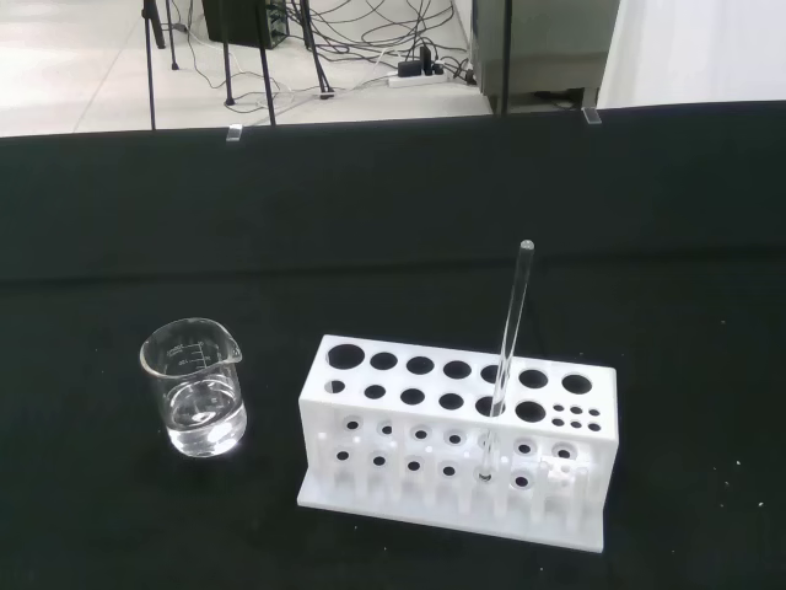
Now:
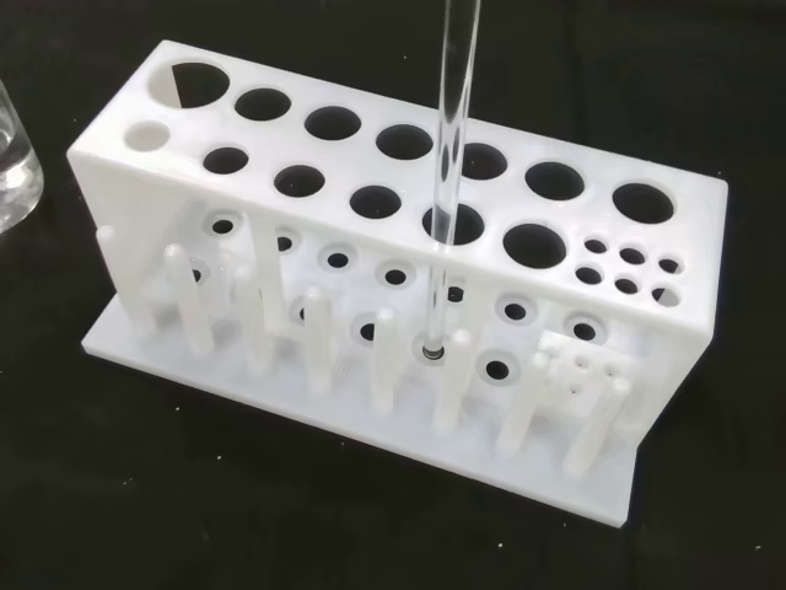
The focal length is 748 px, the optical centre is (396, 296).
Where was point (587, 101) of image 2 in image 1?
[540, 321]
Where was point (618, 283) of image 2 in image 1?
[572, 424]
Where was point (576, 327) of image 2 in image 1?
[559, 452]
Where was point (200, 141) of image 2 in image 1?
[360, 384]
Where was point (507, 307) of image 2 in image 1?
[519, 447]
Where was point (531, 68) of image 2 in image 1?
[504, 305]
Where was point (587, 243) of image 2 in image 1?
[554, 407]
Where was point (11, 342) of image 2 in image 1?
[257, 506]
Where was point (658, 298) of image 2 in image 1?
[591, 428]
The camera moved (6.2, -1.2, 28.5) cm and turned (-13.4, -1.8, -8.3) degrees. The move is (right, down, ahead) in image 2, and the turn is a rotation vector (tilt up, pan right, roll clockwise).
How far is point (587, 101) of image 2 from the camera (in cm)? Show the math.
Match in image 1: (540, 321)
Lens distortion: small
With the camera's turn undone = (540, 321) rotated by (13.4, 1.8, 8.3) degrees = (575, 167)
Disparity in y = 167 − 101 = 66 px
Pixels from centre = 167 − 296 = -129 px
Depth = (focal length × move down − pixels from centre × move ahead) ÷ disparity = (748 × (-1.2) − (-129) × 28.5) ÷ 66 = (-897.6 − (-3676.5)) ÷ 66 = 2778.9 ÷ 66 = 42.1 cm
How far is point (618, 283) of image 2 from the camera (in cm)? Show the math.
Match in image 1: (572, 424)
Lens distortion: small
With the camera's turn undone = (572, 424) rotated by (13.4, 1.8, 8.3) degrees = (586, 274)
Disparity in x = 586 − 618 = -32 px
Pixels from centre = 586 − 396 = 190 px
Depth = (focal length × move right − pixels from centre × move ahead) ÷ disparity = (748 × 6.2 − 190 × 28.5) ÷ (-32) = (4637.6 − 5415) ÷ (-32) = -777.4 ÷ (-32) = 24.3 cm
